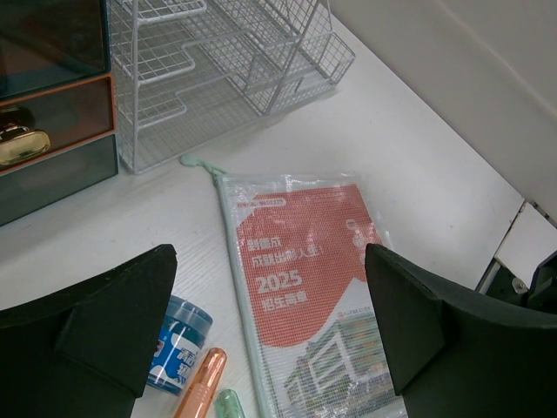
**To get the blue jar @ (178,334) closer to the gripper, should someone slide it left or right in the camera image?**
Right.

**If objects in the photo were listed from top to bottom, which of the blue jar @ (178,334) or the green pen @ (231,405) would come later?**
The green pen.

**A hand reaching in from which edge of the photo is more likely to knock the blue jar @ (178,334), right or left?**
Left.

